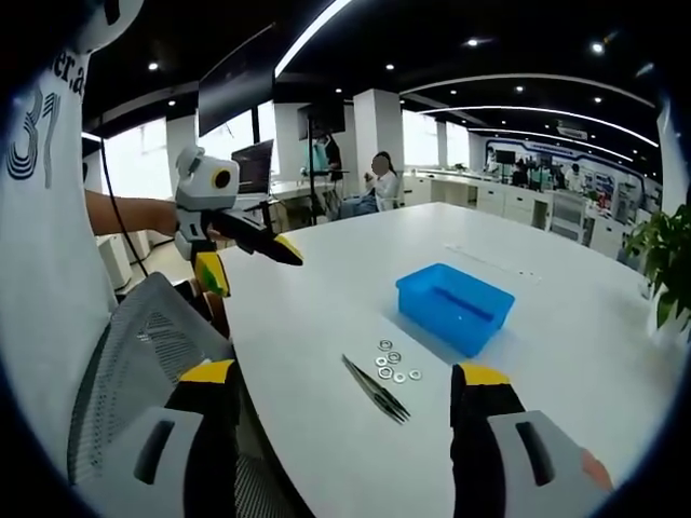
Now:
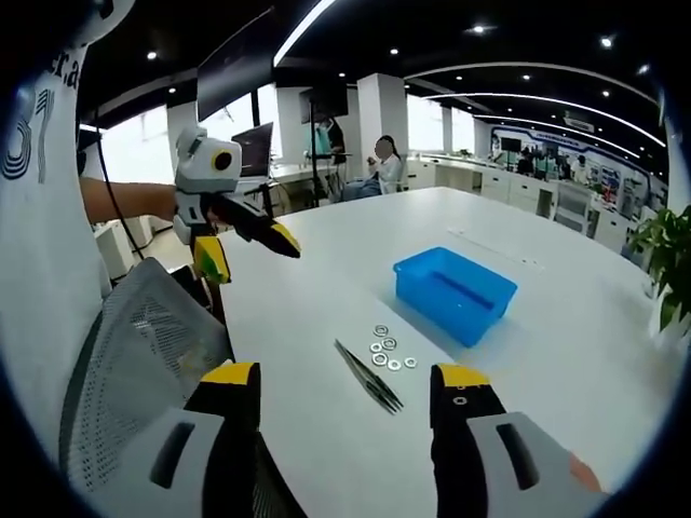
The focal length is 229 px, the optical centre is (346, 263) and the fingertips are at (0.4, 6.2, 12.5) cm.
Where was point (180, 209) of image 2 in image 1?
[182, 226]
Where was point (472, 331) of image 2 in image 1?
[473, 343]
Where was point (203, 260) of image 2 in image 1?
[204, 275]
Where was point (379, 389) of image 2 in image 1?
[387, 400]
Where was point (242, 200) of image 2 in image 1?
[242, 215]
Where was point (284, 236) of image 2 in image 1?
[287, 248]
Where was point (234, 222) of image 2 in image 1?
[235, 236]
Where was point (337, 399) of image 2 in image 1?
[345, 412]
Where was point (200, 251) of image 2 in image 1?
[200, 266]
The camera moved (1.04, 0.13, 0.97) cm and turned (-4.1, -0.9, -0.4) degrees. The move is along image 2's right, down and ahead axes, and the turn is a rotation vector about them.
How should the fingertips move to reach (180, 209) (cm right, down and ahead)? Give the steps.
In image 1: (182, 226)
Lens distortion: too large to triangulate
Depth by eye ≈ 20.8 cm
Right of the camera ≈ -19.2 cm
Down from the camera ≈ -6.2 cm
Offset = (right, down, depth) - fingertips = (-19.2, -6.2, 20.8) - (0.4, 6.2, 12.5) = (-19.6, -12.4, 8.3) cm
Would the fingertips close on that exact spot? no
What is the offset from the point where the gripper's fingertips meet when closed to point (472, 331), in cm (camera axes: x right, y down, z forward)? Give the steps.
In image 1: (473, 343)
Lens distortion: too large to triangulate
Depth by eye ≈ 23.9 cm
Right of the camera ≈ 15.2 cm
Down from the camera ≈ 8.3 cm
Offset = (right, down, depth) - fingertips = (15.2, 8.3, 23.9) - (0.4, 6.2, 12.5) = (14.8, 2.1, 11.4) cm
Would the fingertips close on that exact spot? no
